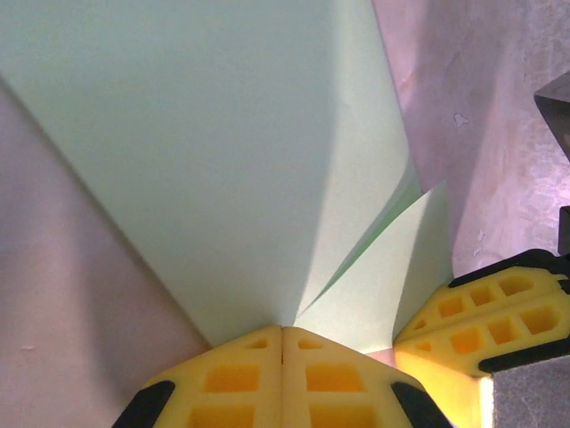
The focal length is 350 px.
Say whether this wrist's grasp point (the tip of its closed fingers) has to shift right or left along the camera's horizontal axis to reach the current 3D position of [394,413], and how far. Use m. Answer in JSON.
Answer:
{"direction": "right", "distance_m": 0.018}

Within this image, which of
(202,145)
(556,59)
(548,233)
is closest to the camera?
(202,145)

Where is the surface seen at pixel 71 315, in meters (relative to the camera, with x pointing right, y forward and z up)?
(-0.037, 0.062, -0.018)

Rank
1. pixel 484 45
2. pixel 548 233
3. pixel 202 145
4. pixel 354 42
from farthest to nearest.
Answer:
pixel 548 233 → pixel 484 45 → pixel 354 42 → pixel 202 145

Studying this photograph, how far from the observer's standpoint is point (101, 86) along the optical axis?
62mm

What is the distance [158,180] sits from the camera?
7.1 cm

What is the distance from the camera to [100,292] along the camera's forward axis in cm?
6.5

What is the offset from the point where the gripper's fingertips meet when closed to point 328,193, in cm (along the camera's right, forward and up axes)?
(1.4, 1.2, 4.1)

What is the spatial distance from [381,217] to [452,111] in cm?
7.5

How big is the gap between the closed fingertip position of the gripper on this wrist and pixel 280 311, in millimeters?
9

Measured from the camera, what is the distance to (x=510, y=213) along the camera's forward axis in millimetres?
236

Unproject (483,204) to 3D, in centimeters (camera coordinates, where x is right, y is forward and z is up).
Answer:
(11.6, 19.9, 0.7)

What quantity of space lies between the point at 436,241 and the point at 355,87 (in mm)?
79

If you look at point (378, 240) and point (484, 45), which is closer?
point (378, 240)

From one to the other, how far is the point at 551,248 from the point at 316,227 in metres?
0.340

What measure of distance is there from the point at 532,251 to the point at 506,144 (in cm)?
11.1

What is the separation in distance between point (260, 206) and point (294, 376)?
0.041 meters

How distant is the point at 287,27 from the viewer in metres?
0.090

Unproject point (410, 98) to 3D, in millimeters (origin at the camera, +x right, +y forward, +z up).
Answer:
(51, 135, 46)

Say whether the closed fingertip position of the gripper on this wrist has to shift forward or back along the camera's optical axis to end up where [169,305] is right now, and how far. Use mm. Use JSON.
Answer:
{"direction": "back", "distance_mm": 19}

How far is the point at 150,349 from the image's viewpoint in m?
0.073

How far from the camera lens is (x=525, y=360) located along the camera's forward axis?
101mm

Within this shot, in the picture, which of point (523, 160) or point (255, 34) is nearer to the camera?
point (255, 34)

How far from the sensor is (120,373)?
69 millimetres

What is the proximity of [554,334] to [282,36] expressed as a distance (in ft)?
0.381

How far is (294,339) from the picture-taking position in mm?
83
